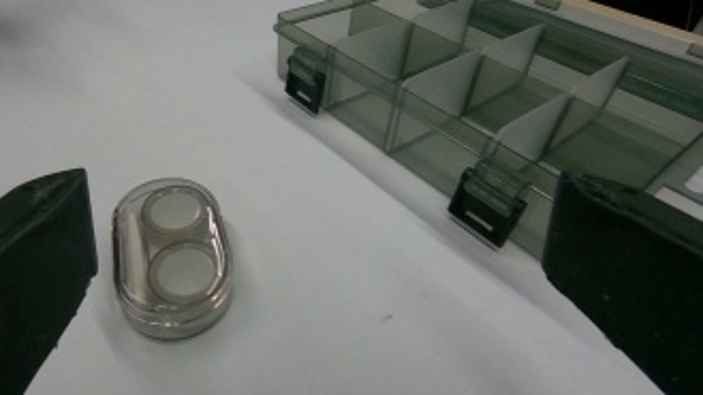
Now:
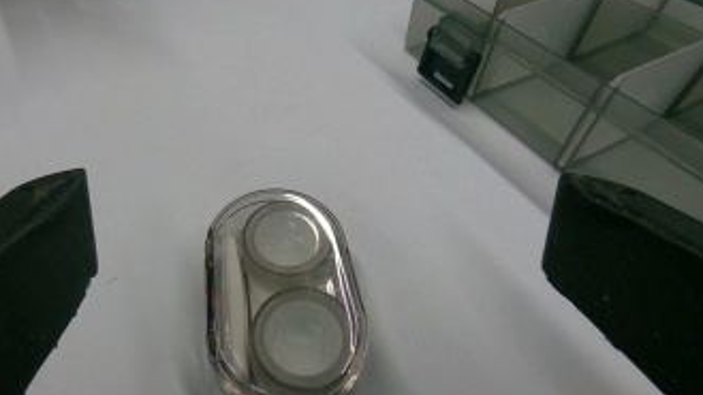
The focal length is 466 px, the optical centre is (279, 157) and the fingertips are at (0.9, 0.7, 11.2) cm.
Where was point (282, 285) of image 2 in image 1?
[170, 241]
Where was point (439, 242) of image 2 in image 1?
[297, 210]
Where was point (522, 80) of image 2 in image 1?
[363, 94]
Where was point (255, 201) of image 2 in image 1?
[151, 189]
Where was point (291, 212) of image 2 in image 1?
[179, 193]
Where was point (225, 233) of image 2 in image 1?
[127, 212]
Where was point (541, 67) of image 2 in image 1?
[372, 83]
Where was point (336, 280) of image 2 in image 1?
[209, 233]
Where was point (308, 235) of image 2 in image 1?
[191, 207]
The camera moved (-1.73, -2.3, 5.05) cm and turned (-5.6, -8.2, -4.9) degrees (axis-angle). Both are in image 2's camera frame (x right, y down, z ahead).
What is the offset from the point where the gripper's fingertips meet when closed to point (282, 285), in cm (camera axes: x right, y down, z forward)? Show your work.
In image 1: (170, 241)
Lens distortion: small
With the camera's turn undone = (170, 241) rotated by (5.6, 8.2, 4.9) degrees = (235, 187)
Shift in y = 187 - 285 = -98 px
Pixels from centre = 187 - 157 = 30 px
Depth = (focal length · move down - pixels from centre · move ahead) / shift = (466 · (-2.3) - 30 · 5.05) / (-98) = (-1071.8 - 151.5) / (-98) = -1223.3 / (-98) = 12.5 cm
Right of the camera = (x - centre x) · depth / focal length = (282 - 279) · 12.5 / 466 = 0.1 cm
Down from the camera = (y - centre y) · depth / focal length = (285 - 157) · 12.5 / 466 = 3.4 cm
Offset = (right, down, depth) - fingertips = (0.1, 3.4, 12.5) - (0.9, 0.7, 11.2) = (-0.8, 2.7, 1.3) cm
Between the fingers? no
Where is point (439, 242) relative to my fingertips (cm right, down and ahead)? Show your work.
In image 1: (297, 210)
Lens distortion: small
With the camera's turn undone = (297, 210) rotated by (5.6, 8.2, 4.9) degrees = (362, 169)
Shift in x = 362 - 439 = -77 px
Pixels from centre = 362 - 279 = 83 px
Depth = (focal length · move right - pixels from centre · move ahead) / shift = (466 · (-1.73) - 83 · 5.05) / (-77) = (-806.18 - 419.15) / (-77) = -1225.33 / (-77) = 15.9 cm
Right of the camera = (x - centre x) · depth / focal length = (439 - 279) · 15.9 / 466 = 5.5 cm
Down from the camera = (y - centre y) · depth / focal length = (242 - 157) · 15.9 / 466 = 2.9 cm
Offset = (right, down, depth) - fingertips = (5.5, 2.9, 15.9) - (0.9, 0.7, 11.2) = (4.6, 2.2, 4.7) cm
Between the fingers? no
